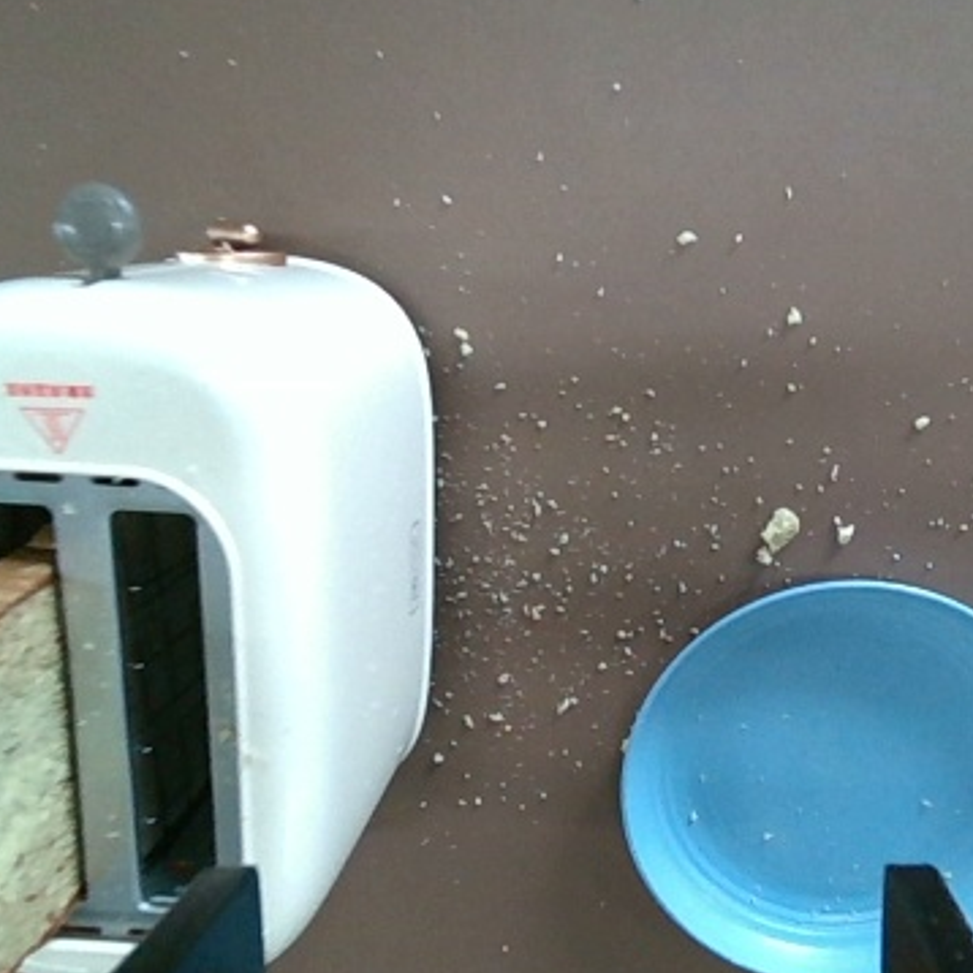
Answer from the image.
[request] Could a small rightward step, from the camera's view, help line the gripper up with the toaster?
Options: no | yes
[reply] no
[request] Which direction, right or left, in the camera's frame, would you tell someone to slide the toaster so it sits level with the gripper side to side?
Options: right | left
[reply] right
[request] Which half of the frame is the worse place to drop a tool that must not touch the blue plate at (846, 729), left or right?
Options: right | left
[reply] right
